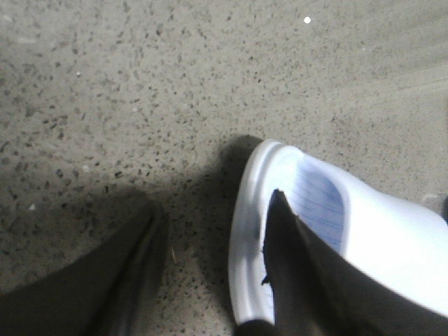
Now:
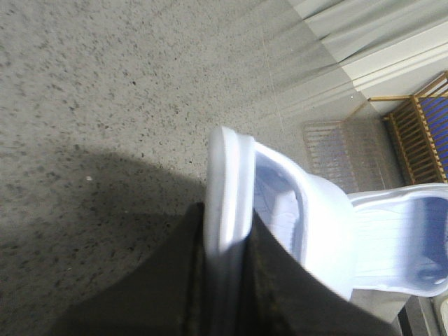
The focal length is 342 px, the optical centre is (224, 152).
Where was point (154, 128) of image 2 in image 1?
[388, 173]
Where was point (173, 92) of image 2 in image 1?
[398, 132]
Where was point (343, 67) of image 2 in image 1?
out of view
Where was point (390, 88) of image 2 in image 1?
out of view
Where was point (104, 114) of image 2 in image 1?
[363, 169]
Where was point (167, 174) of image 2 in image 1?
hidden
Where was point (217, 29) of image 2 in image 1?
[425, 49]
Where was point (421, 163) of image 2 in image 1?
out of view
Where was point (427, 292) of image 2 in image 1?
out of view
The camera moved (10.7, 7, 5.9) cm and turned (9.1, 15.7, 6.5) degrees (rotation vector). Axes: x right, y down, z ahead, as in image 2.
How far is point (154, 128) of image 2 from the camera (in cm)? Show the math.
In image 1: (388, 173)
Lens distortion: small
With the camera's turn undone = (388, 173) rotated by (-9.1, -15.7, -6.5) degrees = (290, 212)
Shift in x = 290 − 154 = 136 px
Pixels from centre = 290 − 224 = 66 px
Depth = (focal length × move right − pixels from centre × move ahead) ÷ shift = (342 × 10.7 − 66 × 5.9) ÷ 136 = (3659.4 − 389.4) ÷ 136 = 3270 ÷ 136 = 24.0 cm
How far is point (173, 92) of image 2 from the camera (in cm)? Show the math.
In image 1: (398, 132)
Lens distortion: small
With the camera's turn undone = (398, 132) rotated by (-9.1, -15.7, -6.5) degrees = (292, 173)
Shift in x = 292 − 173 = 119 px
Pixels from centre = 292 − 224 = 68 px
Depth = (focal length × move right − pixels from centre × move ahead) ÷ shift = (342 × 10.7 − 68 × 5.9) ÷ 119 = (3659.4 − 401.2) ÷ 119 = 3258.2 ÷ 119 = 27.4 cm
